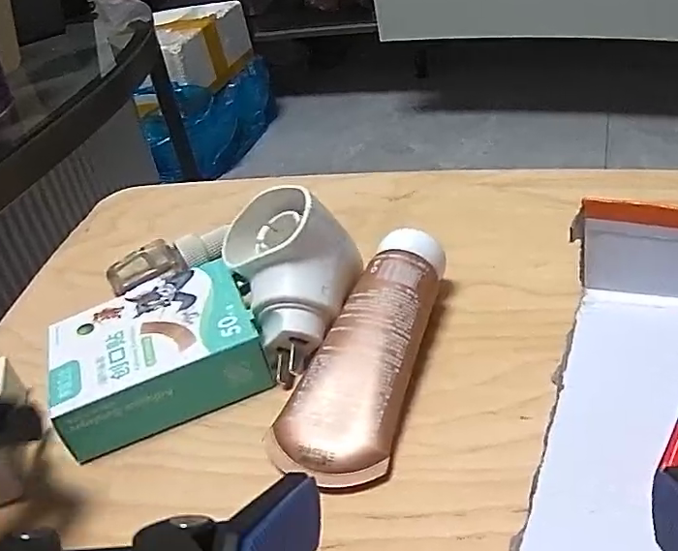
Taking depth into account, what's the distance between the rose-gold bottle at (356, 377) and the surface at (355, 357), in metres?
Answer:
0.009 m.
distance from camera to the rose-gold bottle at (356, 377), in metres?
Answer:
0.287 m.
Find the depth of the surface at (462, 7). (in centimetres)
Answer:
114.1 cm.
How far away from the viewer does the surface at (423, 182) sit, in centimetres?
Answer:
43.3 cm.
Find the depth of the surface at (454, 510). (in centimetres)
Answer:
24.9 cm.
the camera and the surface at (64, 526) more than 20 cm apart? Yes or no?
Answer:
Yes.
